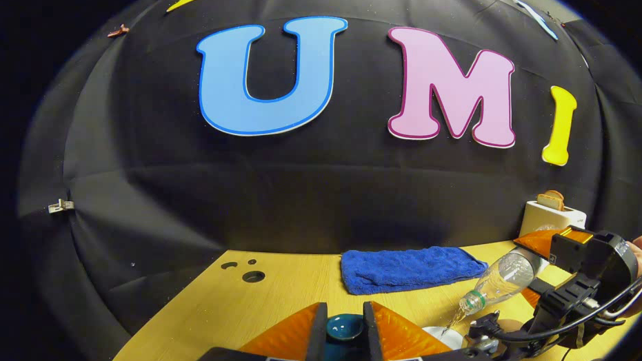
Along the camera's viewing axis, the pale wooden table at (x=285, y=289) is 40.4cm out.
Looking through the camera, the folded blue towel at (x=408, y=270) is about 42.5cm away.
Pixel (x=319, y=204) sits 49.5cm from the camera.
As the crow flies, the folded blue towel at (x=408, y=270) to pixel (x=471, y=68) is 55.3cm.
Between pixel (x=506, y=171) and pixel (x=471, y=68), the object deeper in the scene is pixel (x=506, y=171).
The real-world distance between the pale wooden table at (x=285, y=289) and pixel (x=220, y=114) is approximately 42.5cm.
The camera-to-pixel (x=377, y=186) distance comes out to 46.8cm.
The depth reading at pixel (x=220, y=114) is 40.8cm.
